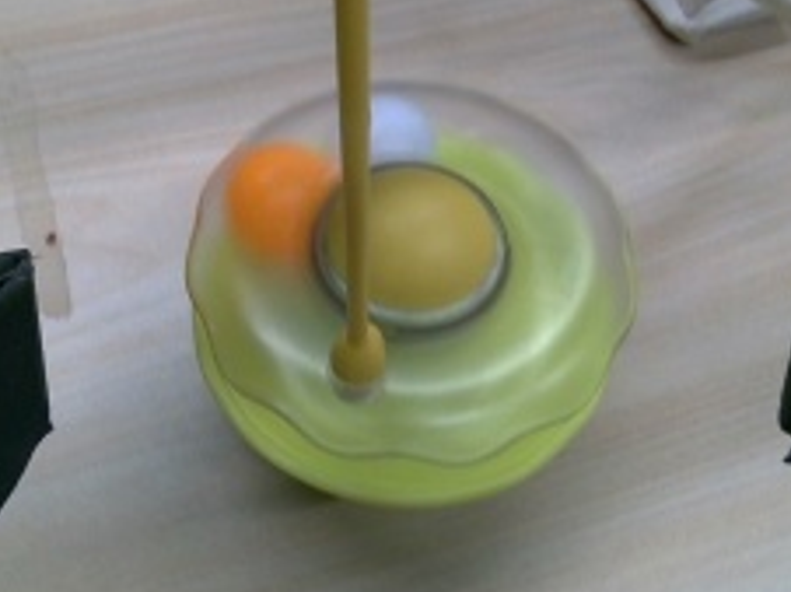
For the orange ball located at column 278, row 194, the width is 0.8 inches.
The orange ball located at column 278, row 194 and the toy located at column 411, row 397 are 1.9 inches apart.
